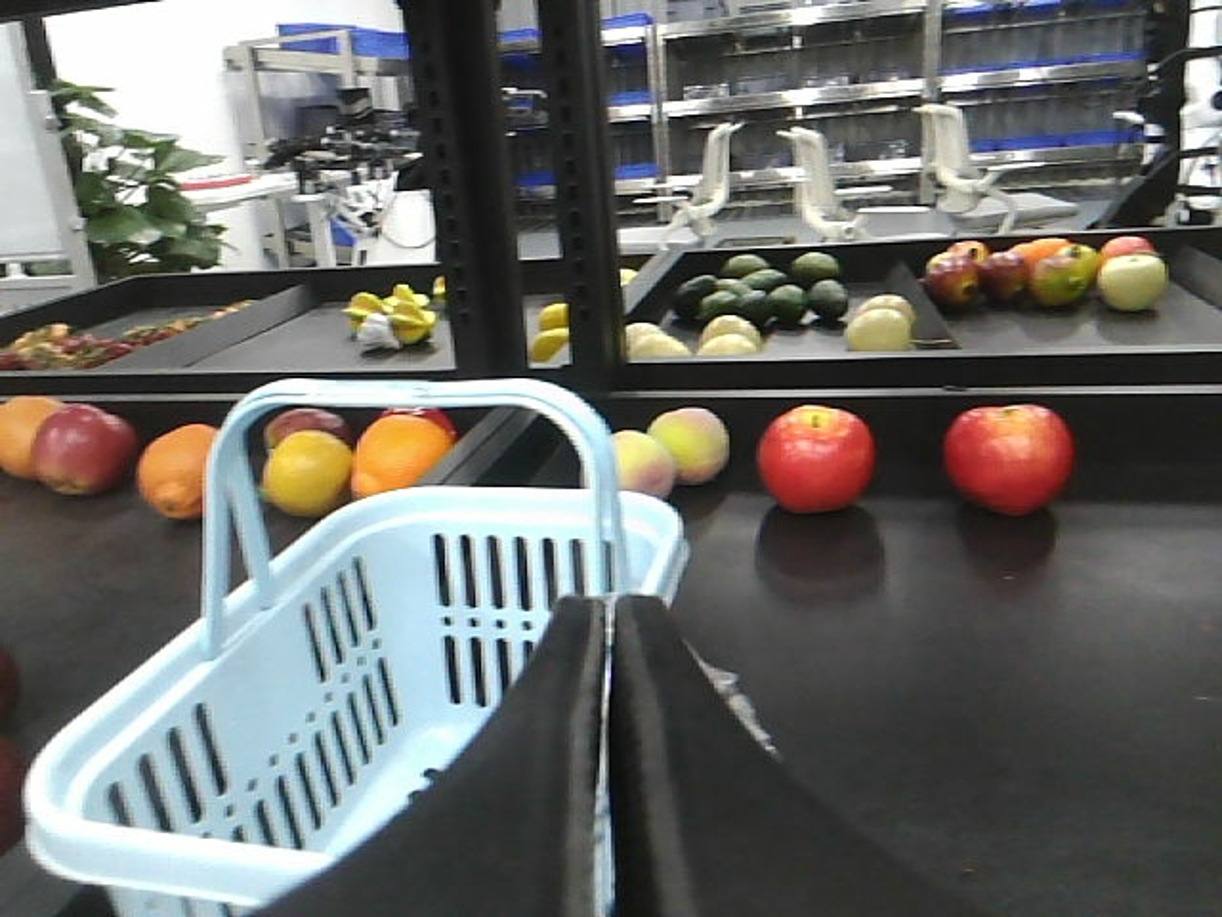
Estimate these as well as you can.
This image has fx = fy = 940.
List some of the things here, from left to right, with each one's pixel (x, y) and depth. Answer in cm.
1. red apple: [83, 447]; 98.9 cm
2. orange fruit: [170, 472]; 89.3 cm
3. yellow lemon: [308, 472]; 87.5 cm
4. light blue plastic basket: [319, 684]; 48.4 cm
5. orange fruit: [394, 451]; 86.2 cm
6. red apple: [810, 459]; 78.3 cm
7. red apple: [951, 281]; 140.1 cm
8. red apple: [1003, 276]; 141.5 cm
9. red apple: [1014, 459]; 75.4 cm
10. red apple: [1133, 243]; 144.6 cm
11. black produce tray: [1179, 341]; 119.0 cm

